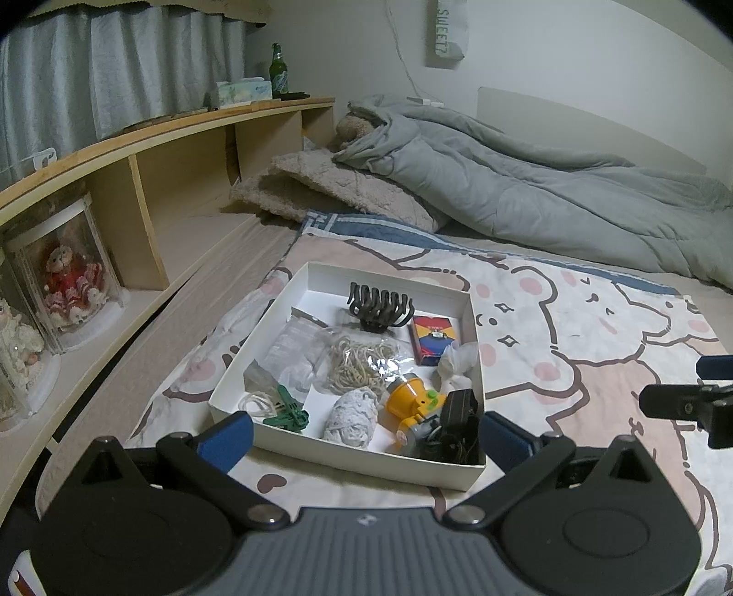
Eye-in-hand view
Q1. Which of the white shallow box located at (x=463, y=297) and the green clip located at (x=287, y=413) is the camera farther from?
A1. Probably the white shallow box.

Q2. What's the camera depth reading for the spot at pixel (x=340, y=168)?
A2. It's roughly 730 millimeters from the lens.

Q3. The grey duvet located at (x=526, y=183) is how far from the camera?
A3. About 823 millimeters.

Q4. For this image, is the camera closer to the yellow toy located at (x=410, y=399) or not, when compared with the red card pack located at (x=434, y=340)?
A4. yes

